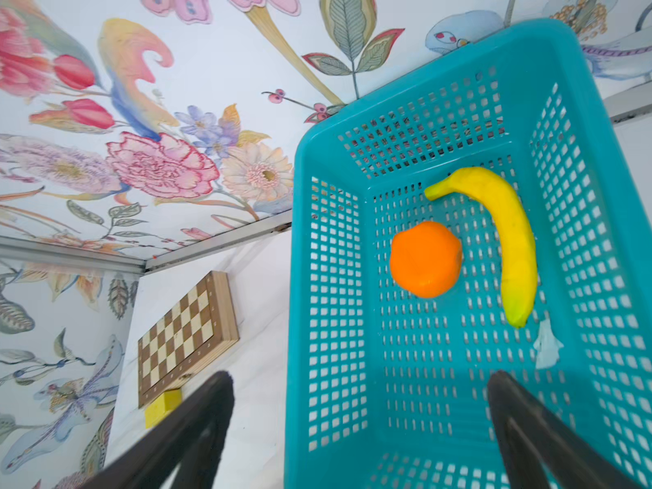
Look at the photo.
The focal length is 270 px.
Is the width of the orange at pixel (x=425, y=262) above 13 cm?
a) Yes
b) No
b) No
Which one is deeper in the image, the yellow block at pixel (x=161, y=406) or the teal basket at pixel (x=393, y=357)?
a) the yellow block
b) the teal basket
a) the yellow block
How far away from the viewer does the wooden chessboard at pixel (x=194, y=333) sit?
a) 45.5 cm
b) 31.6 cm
a) 45.5 cm
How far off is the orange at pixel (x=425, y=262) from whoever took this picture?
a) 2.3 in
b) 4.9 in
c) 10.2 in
c) 10.2 in
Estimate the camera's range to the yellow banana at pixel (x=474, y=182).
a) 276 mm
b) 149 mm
a) 276 mm
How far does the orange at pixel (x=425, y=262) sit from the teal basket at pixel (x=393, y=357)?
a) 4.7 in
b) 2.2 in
a) 4.7 in
